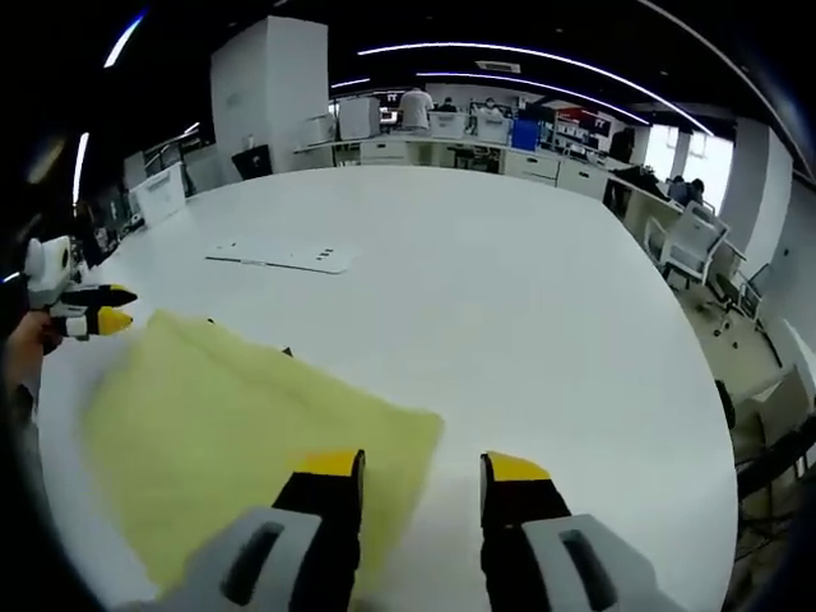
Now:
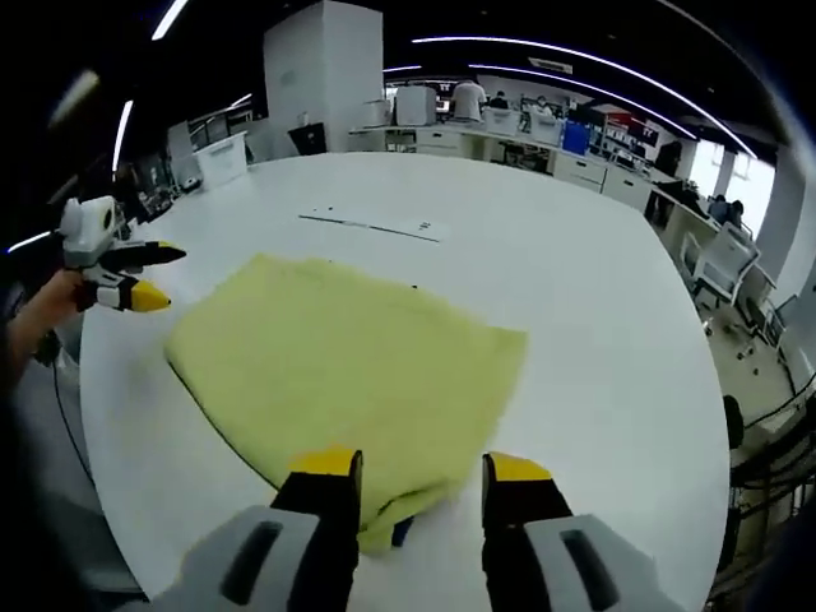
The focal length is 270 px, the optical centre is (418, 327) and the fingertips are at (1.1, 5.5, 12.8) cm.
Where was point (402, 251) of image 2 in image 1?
[297, 290]
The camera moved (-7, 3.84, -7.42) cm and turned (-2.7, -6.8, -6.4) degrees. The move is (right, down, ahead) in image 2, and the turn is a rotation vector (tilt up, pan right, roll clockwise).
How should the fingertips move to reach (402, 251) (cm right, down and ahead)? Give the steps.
Same point in image 1: (297, 290)
Lens distortion: too large to triangulate
Estimated depth ≈ 34.2 cm
Right of the camera ≈ -2.1 cm
Down from the camera ≈ -9.9 cm
From the fingertips = (right, down, depth) - fingertips = (-2.1, -9.9, 34.2) - (1.1, 5.5, 12.8) = (-3.2, -15.4, 21.4) cm
Between the fingers? no
